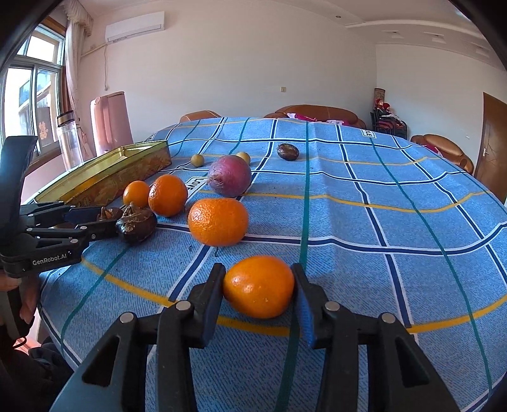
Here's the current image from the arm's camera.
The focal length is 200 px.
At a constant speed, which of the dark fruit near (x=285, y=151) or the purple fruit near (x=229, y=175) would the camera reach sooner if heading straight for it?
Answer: The purple fruit.
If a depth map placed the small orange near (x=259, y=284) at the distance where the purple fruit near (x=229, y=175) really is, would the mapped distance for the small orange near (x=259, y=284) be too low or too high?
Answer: Too high.
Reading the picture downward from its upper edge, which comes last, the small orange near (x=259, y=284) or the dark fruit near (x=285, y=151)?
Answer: The small orange.
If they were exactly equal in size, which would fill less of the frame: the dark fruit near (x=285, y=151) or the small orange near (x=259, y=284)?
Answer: The dark fruit.
